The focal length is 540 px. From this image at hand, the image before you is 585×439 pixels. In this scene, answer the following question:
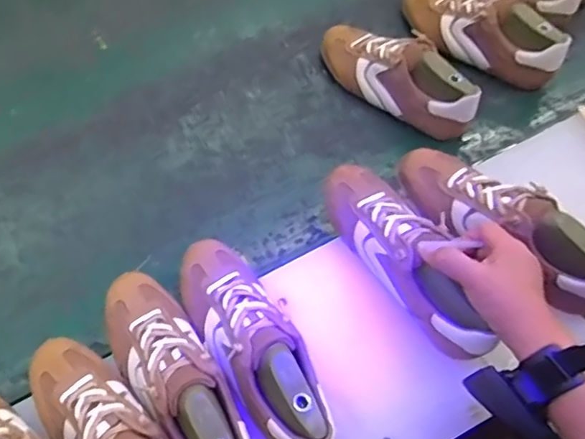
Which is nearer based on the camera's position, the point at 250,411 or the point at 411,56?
the point at 250,411

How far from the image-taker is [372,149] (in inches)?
32.26

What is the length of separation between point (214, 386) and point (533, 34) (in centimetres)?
70.0

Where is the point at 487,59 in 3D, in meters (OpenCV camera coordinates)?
(0.284, -0.243, 0.909)

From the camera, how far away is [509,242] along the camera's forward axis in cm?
56.2

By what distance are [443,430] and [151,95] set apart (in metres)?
0.596

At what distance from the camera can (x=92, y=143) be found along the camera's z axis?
75.0 centimetres

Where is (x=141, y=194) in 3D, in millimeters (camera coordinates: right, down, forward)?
(-216, -36, 733)

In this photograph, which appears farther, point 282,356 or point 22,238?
point 22,238

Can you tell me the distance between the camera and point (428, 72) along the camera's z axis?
808 mm

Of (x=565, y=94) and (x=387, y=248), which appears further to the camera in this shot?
(x=565, y=94)

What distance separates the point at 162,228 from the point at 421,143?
403 millimetres

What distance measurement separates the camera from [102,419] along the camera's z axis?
1.536 feet

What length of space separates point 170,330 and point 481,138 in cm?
56.2

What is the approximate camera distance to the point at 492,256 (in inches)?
22.33

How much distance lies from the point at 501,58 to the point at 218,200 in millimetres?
487

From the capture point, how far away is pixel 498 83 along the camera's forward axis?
2.974 ft

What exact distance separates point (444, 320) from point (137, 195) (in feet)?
1.372

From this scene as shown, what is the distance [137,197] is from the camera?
2.393 ft

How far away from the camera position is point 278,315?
539 millimetres

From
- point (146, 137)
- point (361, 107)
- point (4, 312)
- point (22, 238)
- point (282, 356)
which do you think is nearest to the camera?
point (282, 356)

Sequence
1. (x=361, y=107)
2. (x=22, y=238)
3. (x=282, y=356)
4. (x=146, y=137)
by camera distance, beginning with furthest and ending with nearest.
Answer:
1. (x=361, y=107)
2. (x=146, y=137)
3. (x=22, y=238)
4. (x=282, y=356)

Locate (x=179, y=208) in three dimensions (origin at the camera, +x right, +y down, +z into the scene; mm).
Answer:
(-161, -15, 733)
